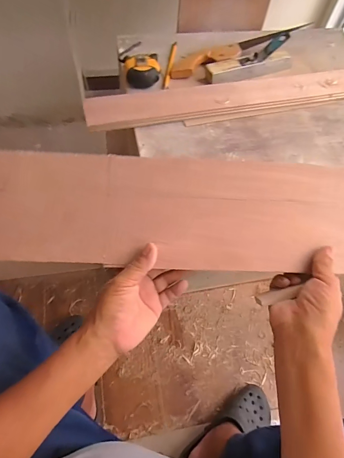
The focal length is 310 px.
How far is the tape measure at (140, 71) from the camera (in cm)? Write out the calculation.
Opposite edges: (123, 67), (160, 67)
True size parallel to the image plane ≈ 7.8 cm
Size in pixels = 160 - 123 = 37 px
Distance from the camera = focal length × true size / size in pixels = 310 × 7.8 / 37 = 65.4 cm
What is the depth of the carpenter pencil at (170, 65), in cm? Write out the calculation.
Opposite edges: (175, 41), (164, 89)
True size parallel to the image plane ≈ 11.0 cm
Size in pixels = √((175 - 164)² + (89 - 41)²) = 49 px
Distance from the camera = focal length × true size / size in pixels = 310 × 11.0 / 49 = 69.6 cm
